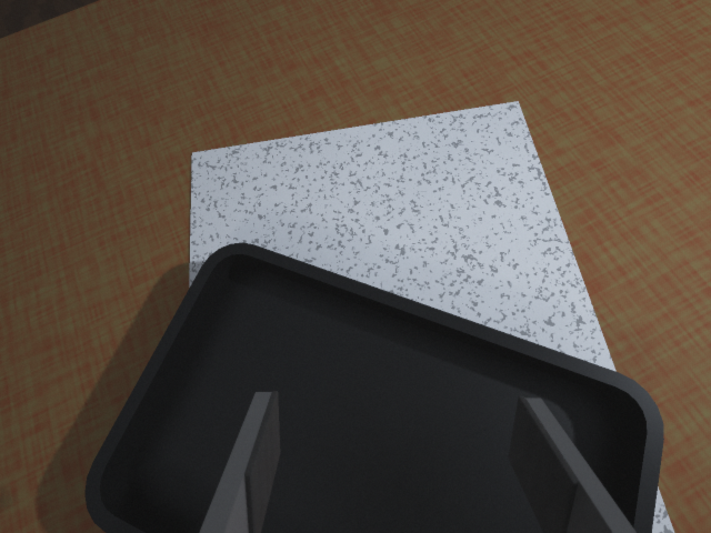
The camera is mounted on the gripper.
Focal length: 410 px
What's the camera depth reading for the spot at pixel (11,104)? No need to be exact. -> Roughly 312 mm.
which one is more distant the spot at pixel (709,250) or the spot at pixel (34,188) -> The spot at pixel (34,188).
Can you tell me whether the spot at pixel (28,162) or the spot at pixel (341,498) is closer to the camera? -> The spot at pixel (341,498).
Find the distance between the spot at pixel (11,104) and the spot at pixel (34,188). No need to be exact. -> Roughly 87 mm.
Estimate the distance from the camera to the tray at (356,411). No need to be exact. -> Roughly 209 mm.
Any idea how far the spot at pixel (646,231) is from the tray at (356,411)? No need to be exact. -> Roughly 195 mm.
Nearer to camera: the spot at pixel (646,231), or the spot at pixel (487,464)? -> The spot at pixel (487,464).
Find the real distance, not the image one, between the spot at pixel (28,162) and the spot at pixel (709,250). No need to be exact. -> Roughly 441 mm.
